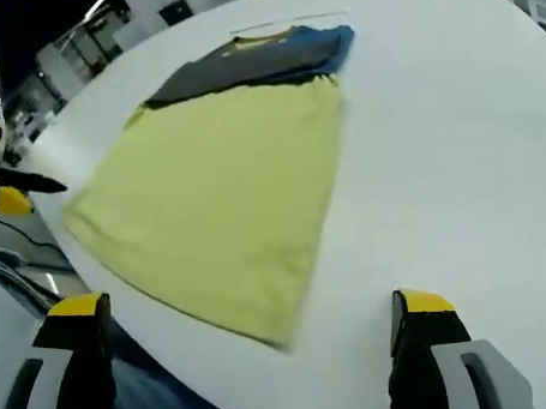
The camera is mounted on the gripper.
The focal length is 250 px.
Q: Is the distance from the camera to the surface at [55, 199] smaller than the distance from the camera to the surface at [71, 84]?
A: yep
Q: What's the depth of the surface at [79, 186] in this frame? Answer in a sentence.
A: The surface at [79, 186] has a depth from the camera of 13.2 inches.
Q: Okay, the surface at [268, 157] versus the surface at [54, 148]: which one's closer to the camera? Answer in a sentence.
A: Of the surface at [268, 157] and the surface at [54, 148], the shallower in depth is the surface at [268, 157].
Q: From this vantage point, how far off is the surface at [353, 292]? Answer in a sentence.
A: From the viewpoint of this photo, the surface at [353, 292] is 5.1 inches away.
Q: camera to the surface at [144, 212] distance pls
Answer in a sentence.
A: From where the picture was taken, the surface at [144, 212] is about 9.0 inches away.
